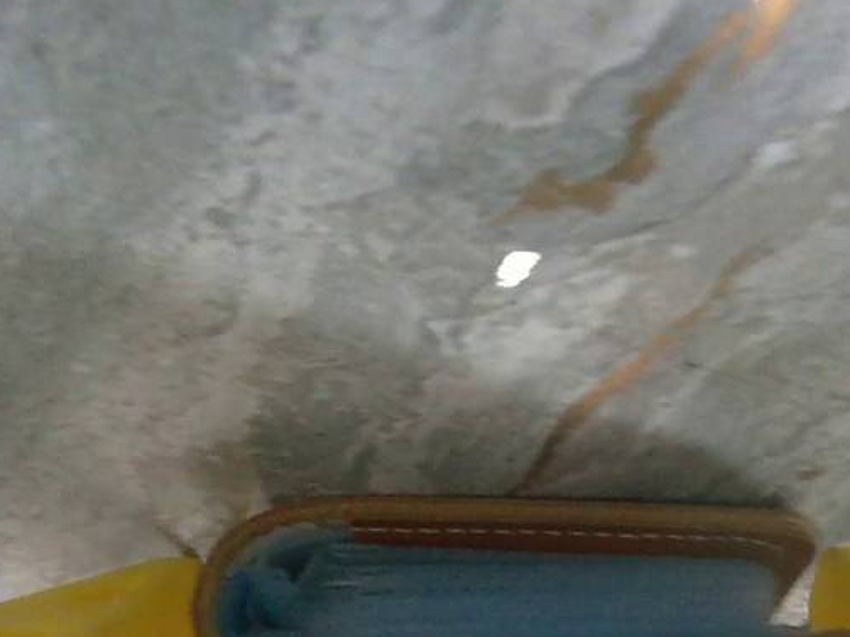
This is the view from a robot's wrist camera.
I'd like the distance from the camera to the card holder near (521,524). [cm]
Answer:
7.7
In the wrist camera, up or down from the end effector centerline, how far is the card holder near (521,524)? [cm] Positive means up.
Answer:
+1.9
